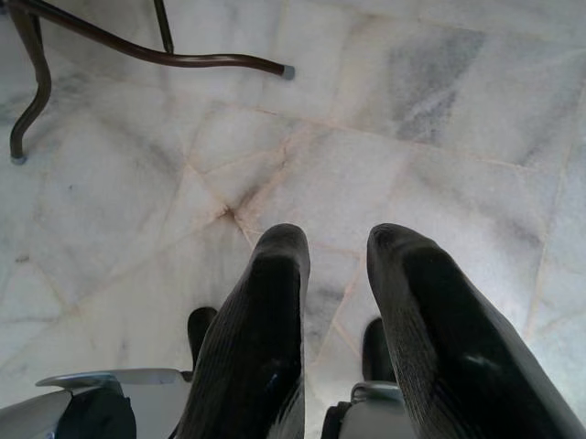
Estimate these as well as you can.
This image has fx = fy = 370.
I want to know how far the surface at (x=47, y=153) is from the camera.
84.3 cm
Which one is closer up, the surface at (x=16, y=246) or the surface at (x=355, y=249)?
the surface at (x=355, y=249)
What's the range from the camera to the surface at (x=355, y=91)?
73.0 cm
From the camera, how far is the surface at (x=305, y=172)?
71.4 cm
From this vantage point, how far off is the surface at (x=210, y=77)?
79.5 cm
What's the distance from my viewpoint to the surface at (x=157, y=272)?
72.3 cm
